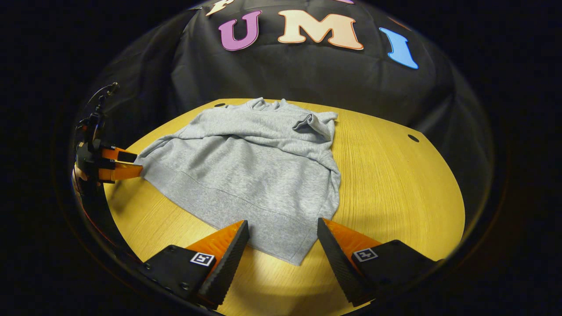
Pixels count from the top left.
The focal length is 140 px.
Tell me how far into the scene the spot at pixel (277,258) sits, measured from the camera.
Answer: approx. 12.0cm
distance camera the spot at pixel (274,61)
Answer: approx. 50.5cm
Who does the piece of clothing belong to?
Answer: Can't tell from the photo
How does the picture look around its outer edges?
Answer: Dark, with a black fisheye border
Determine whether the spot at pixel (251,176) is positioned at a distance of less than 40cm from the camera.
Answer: yes
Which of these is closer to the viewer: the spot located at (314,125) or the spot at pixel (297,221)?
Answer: the spot at pixel (297,221)
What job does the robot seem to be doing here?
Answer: Apparently folding a grey sweatshirt
